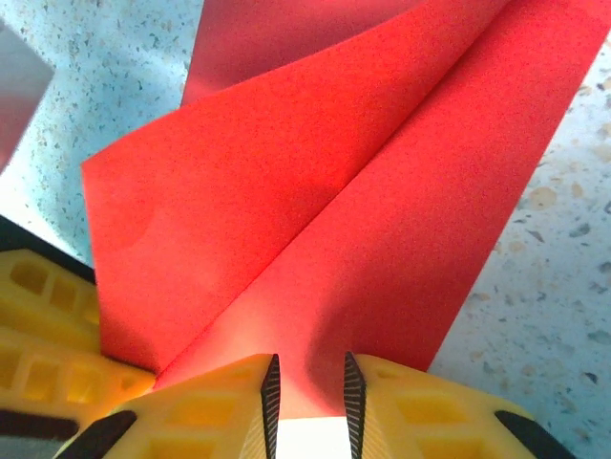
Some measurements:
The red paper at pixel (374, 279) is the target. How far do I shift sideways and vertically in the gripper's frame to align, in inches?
0.6 inches to the right; 0.9 inches up.

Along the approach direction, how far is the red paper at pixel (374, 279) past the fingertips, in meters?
0.007 meters.

